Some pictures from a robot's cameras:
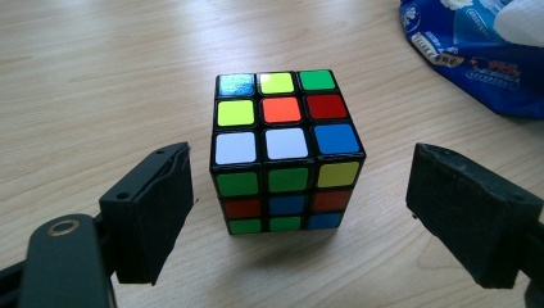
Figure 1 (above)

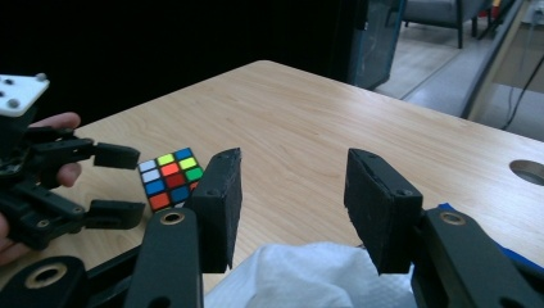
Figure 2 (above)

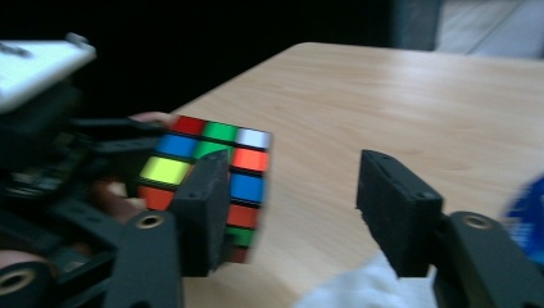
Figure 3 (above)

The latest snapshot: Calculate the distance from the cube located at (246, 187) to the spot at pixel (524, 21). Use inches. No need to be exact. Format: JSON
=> {"estimate_in": 103}
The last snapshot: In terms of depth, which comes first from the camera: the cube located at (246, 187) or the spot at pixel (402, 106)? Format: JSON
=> {"estimate": "cube located at (246, 187)"}
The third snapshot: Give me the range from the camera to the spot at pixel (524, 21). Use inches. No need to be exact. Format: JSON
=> {"estimate_in": 74}
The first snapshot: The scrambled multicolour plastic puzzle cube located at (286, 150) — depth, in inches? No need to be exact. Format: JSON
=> {"estimate_in": 4}
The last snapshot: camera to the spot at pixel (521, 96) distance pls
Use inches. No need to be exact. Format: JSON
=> {"estimate_in": 12}
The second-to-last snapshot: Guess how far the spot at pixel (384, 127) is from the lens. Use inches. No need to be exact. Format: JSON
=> {"estimate_in": 17}
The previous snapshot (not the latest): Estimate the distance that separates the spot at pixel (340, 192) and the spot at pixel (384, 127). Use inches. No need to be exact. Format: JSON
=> {"estimate_in": 6}
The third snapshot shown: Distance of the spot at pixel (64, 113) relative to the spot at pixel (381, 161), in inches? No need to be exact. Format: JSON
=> {"estimate_in": 6}
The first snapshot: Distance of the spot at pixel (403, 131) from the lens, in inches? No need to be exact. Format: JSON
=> {"estimate_in": 7}
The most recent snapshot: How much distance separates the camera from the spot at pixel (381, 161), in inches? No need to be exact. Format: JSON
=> {"estimate_in": 3}
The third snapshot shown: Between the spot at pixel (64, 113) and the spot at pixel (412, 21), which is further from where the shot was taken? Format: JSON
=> {"estimate": "spot at pixel (412, 21)"}
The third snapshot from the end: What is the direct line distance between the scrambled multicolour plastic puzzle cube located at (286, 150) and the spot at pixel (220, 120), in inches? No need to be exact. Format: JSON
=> {"estimate_in": 1}
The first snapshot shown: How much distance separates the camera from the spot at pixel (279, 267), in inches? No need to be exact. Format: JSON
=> {"estimate_in": 5}
